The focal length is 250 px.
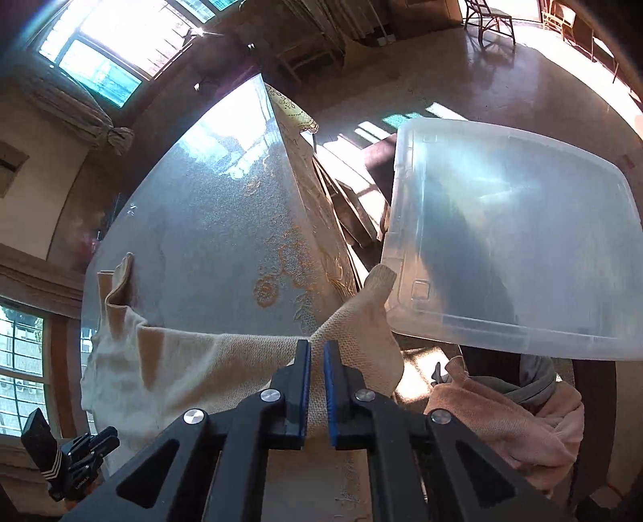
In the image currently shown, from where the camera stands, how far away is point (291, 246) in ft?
0.692

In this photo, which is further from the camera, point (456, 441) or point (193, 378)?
point (193, 378)

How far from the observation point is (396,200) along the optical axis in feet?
1.132

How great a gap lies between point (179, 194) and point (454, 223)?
1.389 ft

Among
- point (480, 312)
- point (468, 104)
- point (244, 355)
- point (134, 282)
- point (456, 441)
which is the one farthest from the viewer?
point (468, 104)

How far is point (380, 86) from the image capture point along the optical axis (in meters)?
1.206

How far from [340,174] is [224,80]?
136.7 cm

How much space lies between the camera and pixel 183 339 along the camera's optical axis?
23.7 cm

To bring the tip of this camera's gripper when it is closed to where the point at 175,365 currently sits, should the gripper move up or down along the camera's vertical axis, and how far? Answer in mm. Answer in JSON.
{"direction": "down", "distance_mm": 63}

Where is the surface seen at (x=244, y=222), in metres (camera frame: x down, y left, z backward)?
(-0.058, 0.075, -0.245)

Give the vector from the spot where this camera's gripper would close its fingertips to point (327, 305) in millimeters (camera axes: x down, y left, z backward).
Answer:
(-16, -7, -58)

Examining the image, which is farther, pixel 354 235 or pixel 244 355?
pixel 354 235

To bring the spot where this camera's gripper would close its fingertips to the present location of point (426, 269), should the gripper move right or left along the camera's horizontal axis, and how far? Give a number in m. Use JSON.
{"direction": "right", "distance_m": 0.145}

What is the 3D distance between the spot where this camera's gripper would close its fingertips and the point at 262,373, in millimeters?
80

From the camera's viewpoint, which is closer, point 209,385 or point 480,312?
point 209,385

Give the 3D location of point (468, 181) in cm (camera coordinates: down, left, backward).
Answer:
(-14.8, -23.1, -30.4)

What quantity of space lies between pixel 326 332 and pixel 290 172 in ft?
0.579

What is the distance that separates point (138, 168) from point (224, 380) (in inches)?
108.60

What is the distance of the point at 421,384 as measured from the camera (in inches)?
29.79

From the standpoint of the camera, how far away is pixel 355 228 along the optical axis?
91.3 centimetres

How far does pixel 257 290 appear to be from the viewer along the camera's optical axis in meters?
0.215

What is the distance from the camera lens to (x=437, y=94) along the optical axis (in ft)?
3.381

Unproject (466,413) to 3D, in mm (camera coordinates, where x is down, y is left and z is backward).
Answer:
(217, -241, -299)

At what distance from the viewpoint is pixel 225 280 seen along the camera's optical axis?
9.33 inches

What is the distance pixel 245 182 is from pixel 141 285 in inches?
9.79

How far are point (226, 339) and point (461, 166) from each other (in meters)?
0.402

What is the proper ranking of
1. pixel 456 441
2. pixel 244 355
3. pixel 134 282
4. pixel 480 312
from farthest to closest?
pixel 134 282
pixel 480 312
pixel 244 355
pixel 456 441
